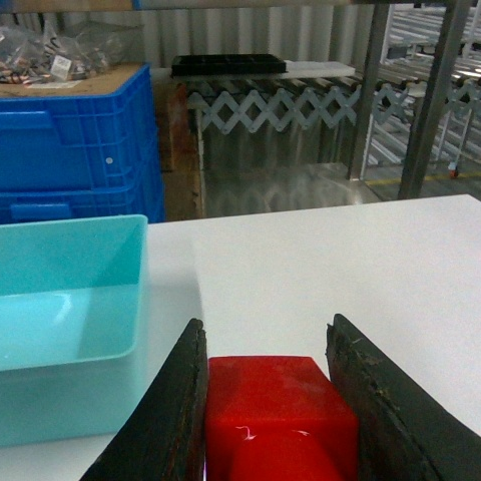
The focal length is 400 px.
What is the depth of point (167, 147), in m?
1.10
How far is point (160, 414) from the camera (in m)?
0.07
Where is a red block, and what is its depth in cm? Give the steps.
Location: (280, 415)
Edge pixels: (205, 418), (356, 418)
Size in pixels = 356 - 205 = 151 px
Real size: about 2.9 cm
Depth = focal length * real size / size in pixels = 400 * 2.9 / 151 = 7.7 cm
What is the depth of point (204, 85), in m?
1.60
